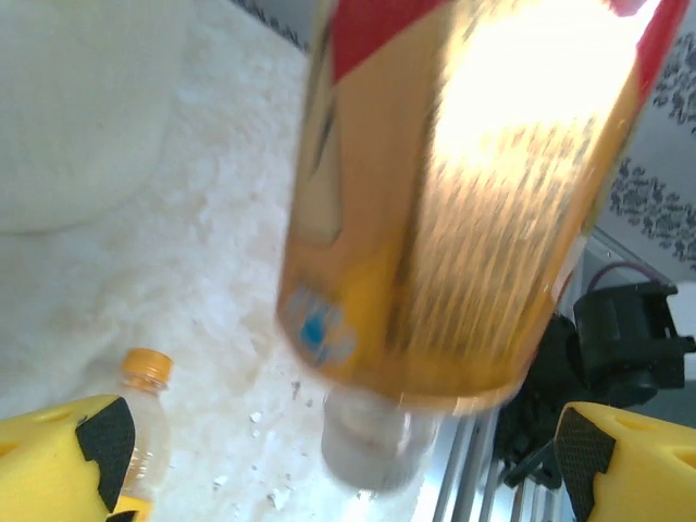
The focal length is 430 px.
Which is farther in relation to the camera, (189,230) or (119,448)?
(189,230)

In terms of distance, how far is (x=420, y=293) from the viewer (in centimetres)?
7.6

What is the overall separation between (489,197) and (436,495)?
13.27 inches

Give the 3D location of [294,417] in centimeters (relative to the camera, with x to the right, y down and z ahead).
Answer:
(-3.5, 11.6, 32.6)

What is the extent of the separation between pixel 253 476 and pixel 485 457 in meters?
0.206

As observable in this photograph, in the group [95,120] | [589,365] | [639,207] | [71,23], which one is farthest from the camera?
[639,207]

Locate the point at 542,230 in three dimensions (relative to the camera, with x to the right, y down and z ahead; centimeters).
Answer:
(3.5, -0.6, 7.5)

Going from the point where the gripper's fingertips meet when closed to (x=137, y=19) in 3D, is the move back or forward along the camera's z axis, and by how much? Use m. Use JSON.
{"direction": "forward", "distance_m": 0.125}

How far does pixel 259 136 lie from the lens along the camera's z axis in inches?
17.96

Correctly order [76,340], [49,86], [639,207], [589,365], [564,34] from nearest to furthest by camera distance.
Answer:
[564,34] < [49,86] < [76,340] < [589,365] < [639,207]

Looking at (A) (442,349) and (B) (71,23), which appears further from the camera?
(B) (71,23)

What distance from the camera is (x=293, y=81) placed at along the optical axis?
523mm

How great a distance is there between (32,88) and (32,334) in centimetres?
16.2

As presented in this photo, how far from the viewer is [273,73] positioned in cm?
51.6

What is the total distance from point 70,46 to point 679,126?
24.17 inches

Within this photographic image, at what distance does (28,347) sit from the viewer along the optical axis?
0.279m

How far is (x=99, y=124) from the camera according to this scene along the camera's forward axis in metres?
0.259

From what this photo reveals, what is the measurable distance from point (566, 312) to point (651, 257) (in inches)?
9.08

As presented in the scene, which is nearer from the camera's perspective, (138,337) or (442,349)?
(442,349)

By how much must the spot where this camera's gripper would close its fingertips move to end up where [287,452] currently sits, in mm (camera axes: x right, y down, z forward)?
(-40, 103, 218)

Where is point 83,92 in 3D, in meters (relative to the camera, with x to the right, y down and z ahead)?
(-0.139, -0.093, 0.229)

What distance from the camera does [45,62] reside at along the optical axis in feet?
0.659

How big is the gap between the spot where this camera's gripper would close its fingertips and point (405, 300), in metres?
0.034

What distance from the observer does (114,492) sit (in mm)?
89

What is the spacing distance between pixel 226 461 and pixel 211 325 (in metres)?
0.100

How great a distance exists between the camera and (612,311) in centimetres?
34.2

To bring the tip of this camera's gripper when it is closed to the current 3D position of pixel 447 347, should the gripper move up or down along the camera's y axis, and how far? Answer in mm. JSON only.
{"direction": "up", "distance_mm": 19}
